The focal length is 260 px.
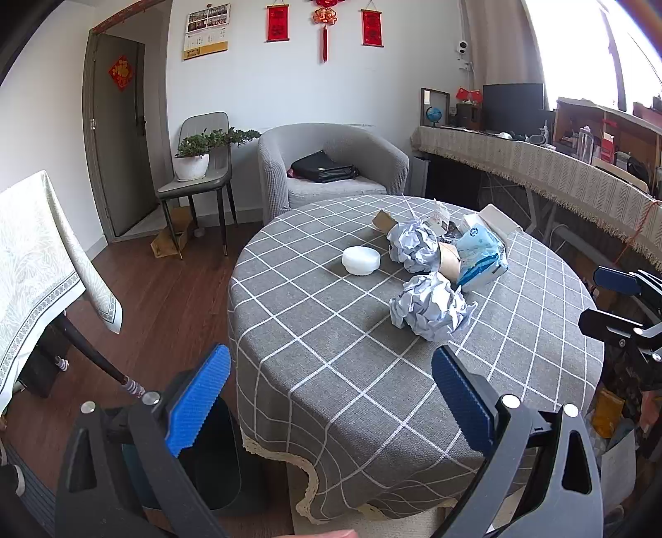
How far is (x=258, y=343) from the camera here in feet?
0.587

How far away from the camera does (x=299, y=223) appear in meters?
0.361

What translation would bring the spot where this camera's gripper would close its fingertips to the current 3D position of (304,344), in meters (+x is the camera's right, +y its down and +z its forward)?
(-0.018, 0.016, 0.048)

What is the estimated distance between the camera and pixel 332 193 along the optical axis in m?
1.113

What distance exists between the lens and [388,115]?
146.8 centimetres

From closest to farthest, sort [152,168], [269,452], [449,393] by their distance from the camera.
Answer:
[449,393] → [269,452] → [152,168]

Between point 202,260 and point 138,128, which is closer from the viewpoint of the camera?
point 202,260

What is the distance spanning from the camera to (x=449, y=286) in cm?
18.1

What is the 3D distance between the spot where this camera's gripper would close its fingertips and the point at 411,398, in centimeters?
6.8

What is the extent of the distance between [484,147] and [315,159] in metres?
0.933

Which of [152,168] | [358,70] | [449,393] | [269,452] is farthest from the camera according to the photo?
[152,168]

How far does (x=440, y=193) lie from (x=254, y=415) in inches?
67.18

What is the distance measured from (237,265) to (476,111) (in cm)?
192.2

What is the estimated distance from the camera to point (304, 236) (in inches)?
13.03

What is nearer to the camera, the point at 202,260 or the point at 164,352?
the point at 164,352

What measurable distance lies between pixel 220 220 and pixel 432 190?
1.320 metres

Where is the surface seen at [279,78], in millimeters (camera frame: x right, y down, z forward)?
(-318, -1247, 1245)

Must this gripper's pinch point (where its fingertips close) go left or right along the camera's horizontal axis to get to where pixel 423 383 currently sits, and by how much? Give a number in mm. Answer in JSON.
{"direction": "right", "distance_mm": 62}

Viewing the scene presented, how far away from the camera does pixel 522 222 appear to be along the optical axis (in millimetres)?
1183

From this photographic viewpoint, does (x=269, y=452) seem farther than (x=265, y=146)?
No

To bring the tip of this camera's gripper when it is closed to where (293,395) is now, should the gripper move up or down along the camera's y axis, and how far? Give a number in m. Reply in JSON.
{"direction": "down", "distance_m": 0.040}

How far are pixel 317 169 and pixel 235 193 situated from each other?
67.5 cm

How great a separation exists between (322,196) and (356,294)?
3.108ft

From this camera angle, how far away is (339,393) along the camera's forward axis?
14.5 cm

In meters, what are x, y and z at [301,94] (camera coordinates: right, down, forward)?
(-0.179, -1.149, 1.332)

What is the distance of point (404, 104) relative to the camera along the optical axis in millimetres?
1429

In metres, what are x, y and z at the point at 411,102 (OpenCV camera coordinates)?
(0.577, -1.206, 1.416)
